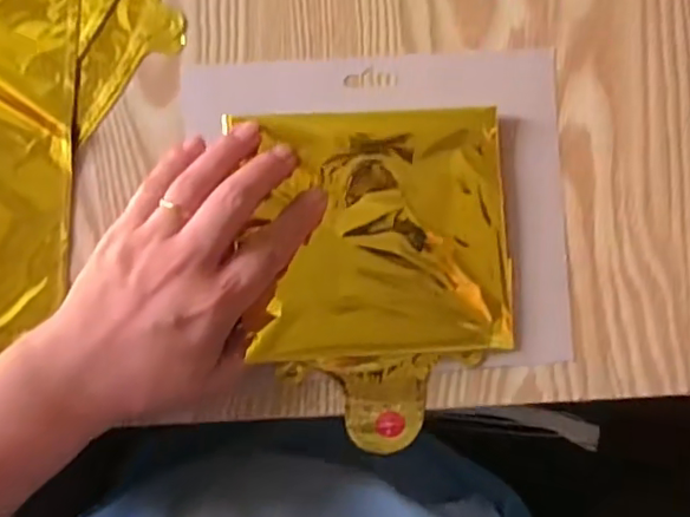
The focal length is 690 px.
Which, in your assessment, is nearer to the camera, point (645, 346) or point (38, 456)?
point (38, 456)

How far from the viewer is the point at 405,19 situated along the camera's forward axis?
1.183ft

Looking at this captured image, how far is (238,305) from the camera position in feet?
1.040

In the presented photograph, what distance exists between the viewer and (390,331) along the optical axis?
13.74 inches

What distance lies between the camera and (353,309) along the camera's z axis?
344mm

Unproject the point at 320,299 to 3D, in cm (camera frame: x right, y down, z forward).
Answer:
(-1.2, 2.0, 33.9)

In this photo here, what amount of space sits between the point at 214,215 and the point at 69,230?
0.303 ft

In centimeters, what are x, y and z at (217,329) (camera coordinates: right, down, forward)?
(-5.8, 3.3, 31.5)

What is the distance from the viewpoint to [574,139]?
364 millimetres

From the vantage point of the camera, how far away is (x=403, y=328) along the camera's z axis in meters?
0.349

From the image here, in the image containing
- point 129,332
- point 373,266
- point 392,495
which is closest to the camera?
point 129,332

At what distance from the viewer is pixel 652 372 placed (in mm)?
366

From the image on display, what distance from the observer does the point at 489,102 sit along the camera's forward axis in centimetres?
36.1

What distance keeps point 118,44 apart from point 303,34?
3.70 inches

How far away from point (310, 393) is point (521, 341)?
113 mm

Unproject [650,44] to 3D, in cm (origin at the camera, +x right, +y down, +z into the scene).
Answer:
(16.2, -11.4, 36.7)

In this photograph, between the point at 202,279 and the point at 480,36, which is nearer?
the point at 202,279

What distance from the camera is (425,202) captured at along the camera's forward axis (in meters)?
0.354

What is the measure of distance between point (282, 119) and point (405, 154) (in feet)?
0.213

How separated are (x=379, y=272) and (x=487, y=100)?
0.106 metres

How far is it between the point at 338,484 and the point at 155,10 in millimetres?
292

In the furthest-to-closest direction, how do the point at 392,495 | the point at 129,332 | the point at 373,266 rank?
the point at 392,495 > the point at 373,266 > the point at 129,332
